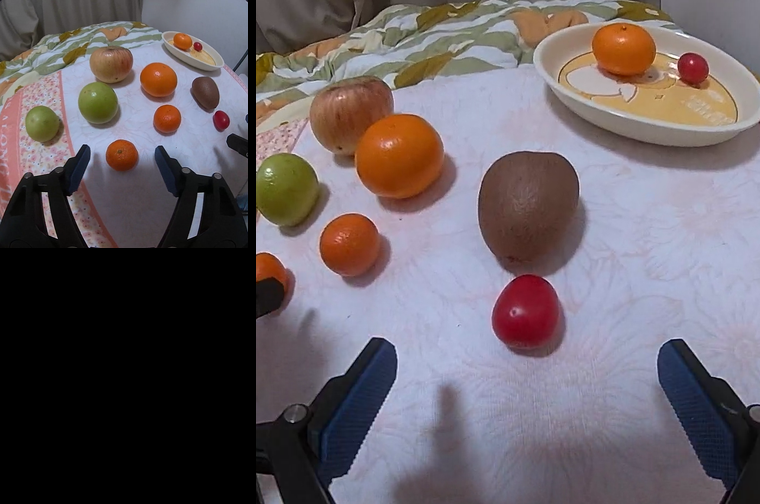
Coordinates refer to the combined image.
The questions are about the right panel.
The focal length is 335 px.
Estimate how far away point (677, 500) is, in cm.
10.6
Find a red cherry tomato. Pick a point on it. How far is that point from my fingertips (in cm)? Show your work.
Where the fingertips would meet: pixel (526, 344), depth ≈ 12.9 cm
Red cherry tomato: pixel (525, 312), depth ≈ 14.1 cm
Ahead = object depth − fingertip depth = 14.1 − 12.9 = 1.2 cm
Right of the fingertips ≈ -0.1 cm
Down from the fingertips ≈ -1.1 cm
Total distance = √(ahead² + right² + down²) = √(1.2² + (-0.1)² + (-1.1)²) = 1.6 cm
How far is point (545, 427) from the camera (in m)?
0.133
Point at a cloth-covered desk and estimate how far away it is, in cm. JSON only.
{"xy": [714, 261], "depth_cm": 16.8}
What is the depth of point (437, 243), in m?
0.192
